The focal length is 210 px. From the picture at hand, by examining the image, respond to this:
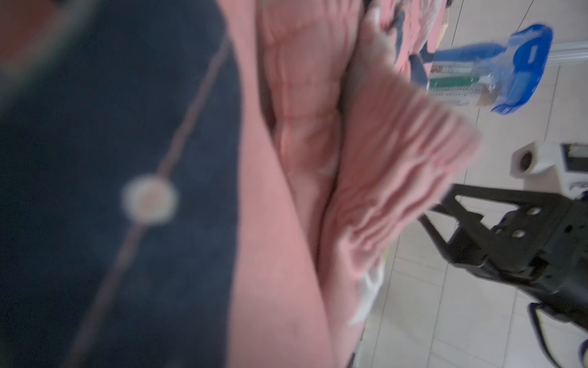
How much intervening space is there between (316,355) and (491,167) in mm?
757

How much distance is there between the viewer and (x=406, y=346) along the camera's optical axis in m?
0.622

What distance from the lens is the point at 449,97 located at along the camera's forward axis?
0.294 m

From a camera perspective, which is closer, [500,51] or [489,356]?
[500,51]

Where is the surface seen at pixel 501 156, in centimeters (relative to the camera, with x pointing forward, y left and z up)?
(55.9, -58.9, 9.7)

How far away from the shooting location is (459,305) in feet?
1.895

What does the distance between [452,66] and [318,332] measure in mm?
363

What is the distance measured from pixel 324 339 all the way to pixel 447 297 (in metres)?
0.719

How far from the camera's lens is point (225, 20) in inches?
2.08

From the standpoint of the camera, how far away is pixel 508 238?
18.2cm

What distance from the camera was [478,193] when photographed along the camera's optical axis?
0.668ft

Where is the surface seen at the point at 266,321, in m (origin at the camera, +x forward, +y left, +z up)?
(0.075, 0.007, -0.043)

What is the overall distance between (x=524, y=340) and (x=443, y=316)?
160mm

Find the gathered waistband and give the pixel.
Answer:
(397, 166)

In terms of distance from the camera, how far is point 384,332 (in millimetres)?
655

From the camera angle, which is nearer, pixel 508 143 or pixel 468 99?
pixel 468 99

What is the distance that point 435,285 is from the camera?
61.1cm
